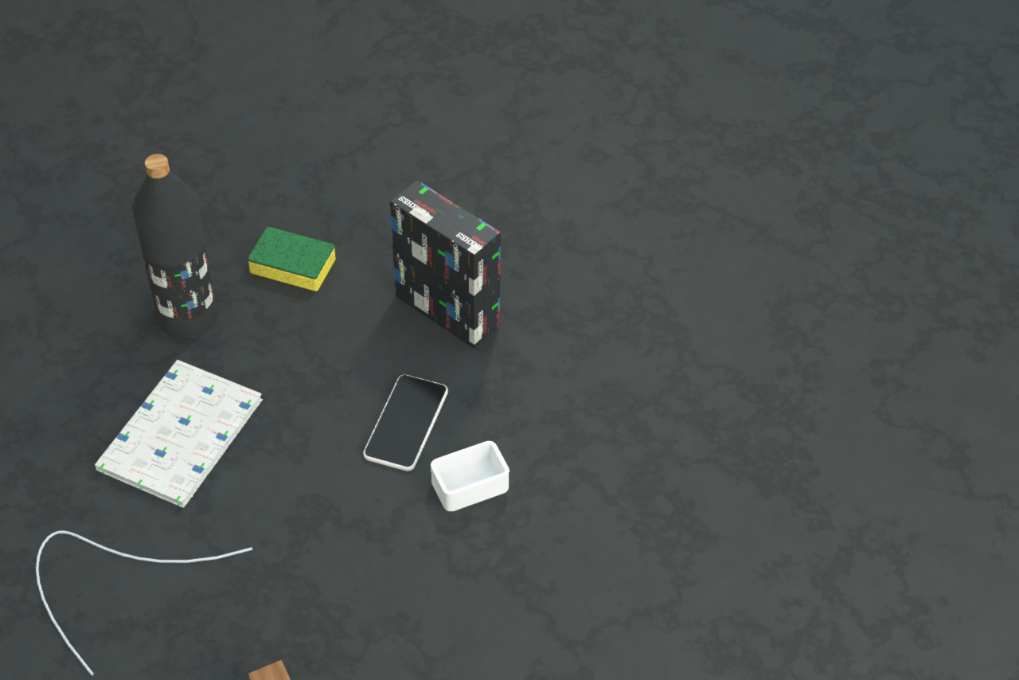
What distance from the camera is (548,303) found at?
8.183ft

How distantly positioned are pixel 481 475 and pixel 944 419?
2.156 feet

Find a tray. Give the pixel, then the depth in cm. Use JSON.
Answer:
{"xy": [470, 475], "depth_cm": 228.9}

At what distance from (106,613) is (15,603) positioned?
11.9 centimetres

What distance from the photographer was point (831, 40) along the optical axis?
113.65 inches

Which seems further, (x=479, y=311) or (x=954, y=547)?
(x=479, y=311)

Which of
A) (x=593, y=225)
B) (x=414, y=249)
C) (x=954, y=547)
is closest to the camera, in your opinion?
(x=954, y=547)

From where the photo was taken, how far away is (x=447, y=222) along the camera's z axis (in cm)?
231.9

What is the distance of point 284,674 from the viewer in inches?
80.16

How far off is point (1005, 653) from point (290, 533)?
0.93 metres

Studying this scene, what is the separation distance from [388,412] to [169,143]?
0.66 metres

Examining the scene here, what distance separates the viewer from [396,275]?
2.46 meters

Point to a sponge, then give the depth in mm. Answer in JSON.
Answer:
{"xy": [291, 258], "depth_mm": 2501}

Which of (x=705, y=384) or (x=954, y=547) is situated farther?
(x=705, y=384)

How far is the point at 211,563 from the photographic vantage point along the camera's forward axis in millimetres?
2198

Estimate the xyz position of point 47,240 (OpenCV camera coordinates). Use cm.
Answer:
(-70.2, -15.1, 256.2)

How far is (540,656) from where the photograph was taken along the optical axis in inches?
83.34

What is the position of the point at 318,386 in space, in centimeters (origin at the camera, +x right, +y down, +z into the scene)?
(-27.0, 6.6, 238.8)

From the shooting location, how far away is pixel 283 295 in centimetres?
249.7
